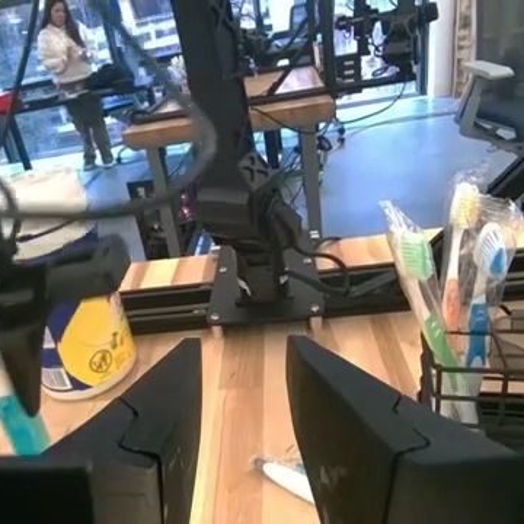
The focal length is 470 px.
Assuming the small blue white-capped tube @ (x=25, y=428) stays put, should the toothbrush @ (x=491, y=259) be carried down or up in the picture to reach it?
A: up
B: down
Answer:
B
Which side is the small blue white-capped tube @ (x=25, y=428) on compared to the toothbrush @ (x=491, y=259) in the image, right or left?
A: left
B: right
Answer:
A
